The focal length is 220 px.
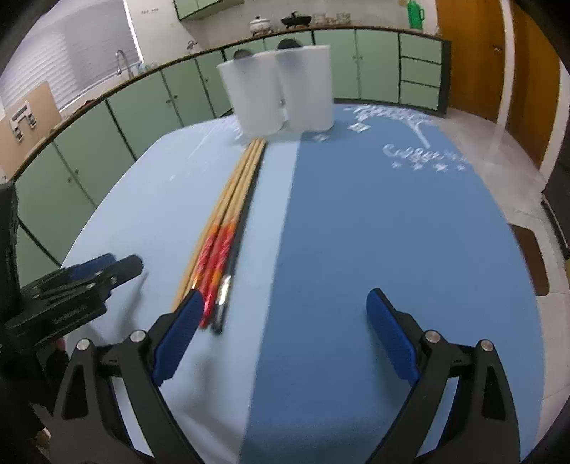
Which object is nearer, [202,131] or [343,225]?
[343,225]

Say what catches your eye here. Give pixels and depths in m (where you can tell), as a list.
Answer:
- darker blue mat (374, 221): 0.165 m
- small brown stool (531, 257)

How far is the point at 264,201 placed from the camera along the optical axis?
0.202 m

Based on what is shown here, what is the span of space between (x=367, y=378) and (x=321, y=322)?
0.149 feet

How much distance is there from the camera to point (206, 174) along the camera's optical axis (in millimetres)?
256

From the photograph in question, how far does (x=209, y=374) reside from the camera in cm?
10.9

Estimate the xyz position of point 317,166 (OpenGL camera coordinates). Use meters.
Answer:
(0.035, 0.070, -0.225)

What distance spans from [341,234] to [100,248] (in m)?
0.289

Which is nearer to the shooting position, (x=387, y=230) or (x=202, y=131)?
(x=387, y=230)

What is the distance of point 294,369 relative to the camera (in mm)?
106

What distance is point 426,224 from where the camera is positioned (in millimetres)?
153

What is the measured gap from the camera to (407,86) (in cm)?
136.4

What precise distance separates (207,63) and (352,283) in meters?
2.249

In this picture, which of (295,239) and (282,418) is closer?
(282,418)

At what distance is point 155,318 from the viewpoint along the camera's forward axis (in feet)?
0.460

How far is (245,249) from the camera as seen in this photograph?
0.169 meters

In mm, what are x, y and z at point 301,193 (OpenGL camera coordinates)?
(15, 35, -200)

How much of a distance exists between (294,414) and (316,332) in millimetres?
53
